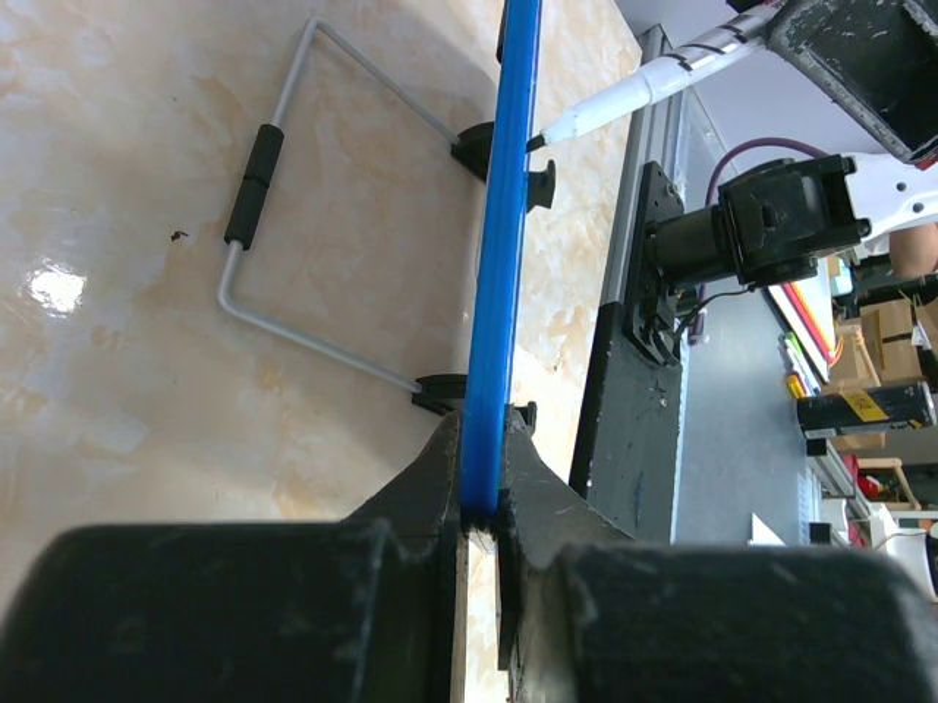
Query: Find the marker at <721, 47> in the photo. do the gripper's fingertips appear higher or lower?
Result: Lower
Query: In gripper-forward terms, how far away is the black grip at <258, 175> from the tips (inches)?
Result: 4 inches
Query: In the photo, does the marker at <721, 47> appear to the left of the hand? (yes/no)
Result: No
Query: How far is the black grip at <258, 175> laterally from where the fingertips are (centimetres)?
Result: Left 9 centimetres
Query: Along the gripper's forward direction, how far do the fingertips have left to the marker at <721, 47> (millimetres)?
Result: 68 millimetres
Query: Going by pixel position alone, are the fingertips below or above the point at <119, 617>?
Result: Above
